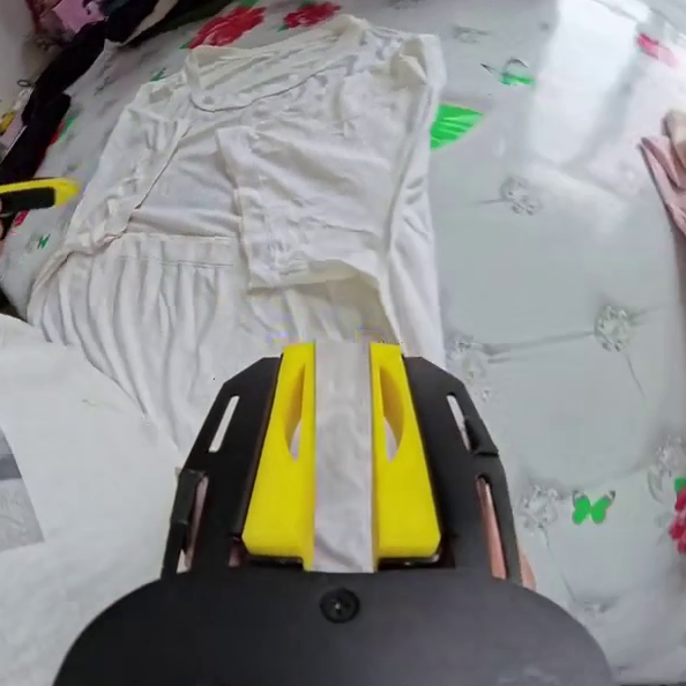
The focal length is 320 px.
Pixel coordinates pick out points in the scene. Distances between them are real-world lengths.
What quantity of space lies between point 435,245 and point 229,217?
182 millimetres

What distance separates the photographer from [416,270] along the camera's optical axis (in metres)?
0.224

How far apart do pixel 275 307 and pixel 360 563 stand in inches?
7.95

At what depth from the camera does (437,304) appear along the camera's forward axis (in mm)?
218

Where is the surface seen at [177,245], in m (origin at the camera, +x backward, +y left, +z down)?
(-0.284, 0.161, -0.097)

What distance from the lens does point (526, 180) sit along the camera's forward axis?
0.213m

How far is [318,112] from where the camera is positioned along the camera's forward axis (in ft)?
0.878

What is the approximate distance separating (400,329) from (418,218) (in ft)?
0.278

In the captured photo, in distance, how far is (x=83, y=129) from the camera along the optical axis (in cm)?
41.7

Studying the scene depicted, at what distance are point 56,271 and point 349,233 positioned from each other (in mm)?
415

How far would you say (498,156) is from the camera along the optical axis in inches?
8.70

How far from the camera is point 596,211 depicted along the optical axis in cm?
19.7

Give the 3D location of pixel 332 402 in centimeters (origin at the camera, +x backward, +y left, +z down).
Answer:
(-22.4, 0.8, 4.1)

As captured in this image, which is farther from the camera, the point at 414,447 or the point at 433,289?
the point at 433,289

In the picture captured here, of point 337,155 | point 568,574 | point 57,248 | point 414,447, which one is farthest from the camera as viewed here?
point 57,248

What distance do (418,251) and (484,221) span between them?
0.056 m

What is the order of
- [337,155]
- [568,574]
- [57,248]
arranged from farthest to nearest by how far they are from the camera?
[57,248]
[337,155]
[568,574]

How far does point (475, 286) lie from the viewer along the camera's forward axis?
213 millimetres

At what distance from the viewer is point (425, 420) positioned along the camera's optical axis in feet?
0.274

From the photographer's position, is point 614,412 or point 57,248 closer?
point 614,412

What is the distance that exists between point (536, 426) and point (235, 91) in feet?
1.482

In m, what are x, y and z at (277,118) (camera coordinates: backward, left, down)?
(-0.279, 0.063, -0.227)
